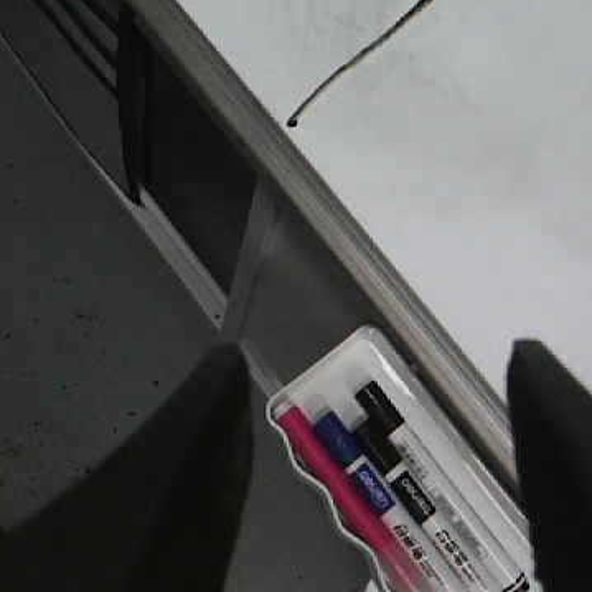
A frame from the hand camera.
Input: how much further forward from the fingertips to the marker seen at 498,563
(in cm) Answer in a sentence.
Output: The marker seen at 498,563 is 25.0 cm ahead.
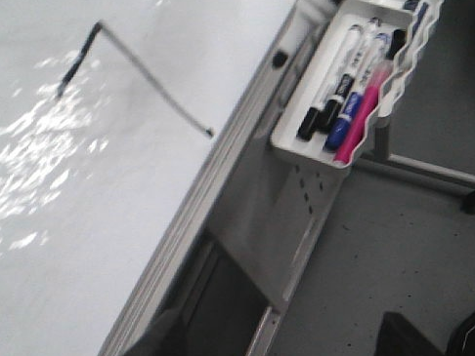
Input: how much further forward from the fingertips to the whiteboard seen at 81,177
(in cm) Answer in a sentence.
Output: The whiteboard is 15.4 cm ahead.
